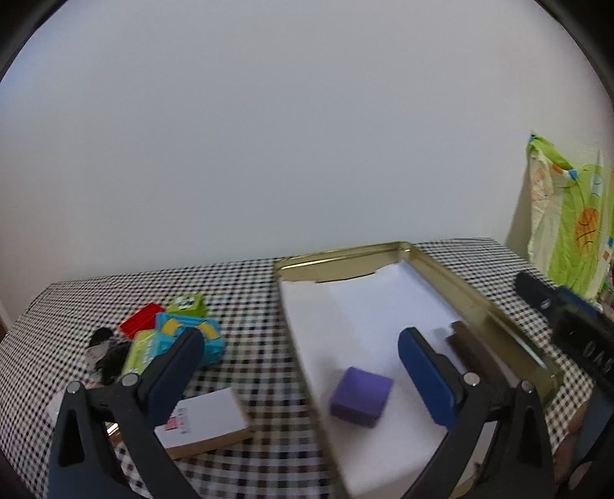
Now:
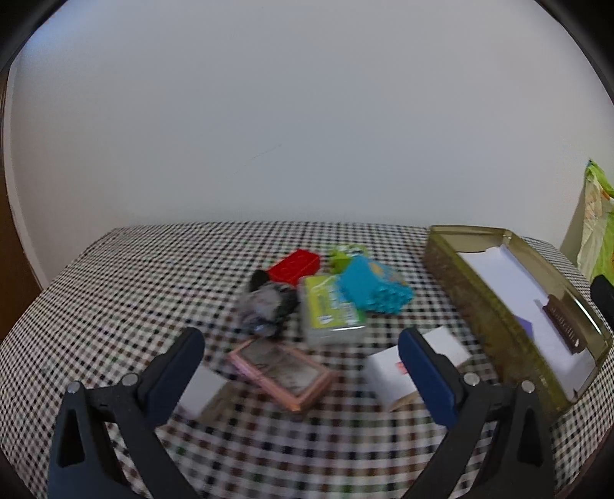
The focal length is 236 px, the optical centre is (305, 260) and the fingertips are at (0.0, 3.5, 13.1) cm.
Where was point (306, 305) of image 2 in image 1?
[127, 358]
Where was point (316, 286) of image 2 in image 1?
[142, 341]
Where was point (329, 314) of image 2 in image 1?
[136, 367]
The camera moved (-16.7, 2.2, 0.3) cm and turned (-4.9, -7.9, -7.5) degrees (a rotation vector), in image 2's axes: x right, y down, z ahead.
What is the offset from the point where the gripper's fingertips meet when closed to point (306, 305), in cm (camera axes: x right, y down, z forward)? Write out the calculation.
Same point in image 1: (127, 358)
Lens distortion: too large to triangulate
Estimated depth ≈ 20.4 cm
Right of the camera = (x − centre x) × depth / focal length = (306 − 305) × 20.4 / 236 = 0.1 cm
Down from the camera = (y − centre y) × depth / focal length = (305 − 260) × 20.4 / 236 = 3.9 cm
Offset = (right, down, depth) − fingertips = (0.1, 3.9, 20.4) − (0.0, 3.5, 13.1) = (0.1, 0.4, 7.3) cm
Is that point where the fingertips would close? no
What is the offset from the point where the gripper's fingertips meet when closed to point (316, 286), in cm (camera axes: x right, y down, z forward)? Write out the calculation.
Same point in image 1: (142, 341)
Lens distortion: too large to triangulate
Estimated depth ≈ 22.1 cm
Right of the camera = (x − centre x) × depth / focal length = (316 − 305) × 22.1 / 236 = 1.0 cm
Down from the camera = (y − centre y) × depth / focal length = (286 − 260) × 22.1 / 236 = 2.4 cm
Offset = (right, down, depth) − fingertips = (1.0, 2.4, 22.1) − (0.0, 3.5, 13.1) = (1.0, -1.1, 9.0) cm
Is that point where the fingertips would close? no
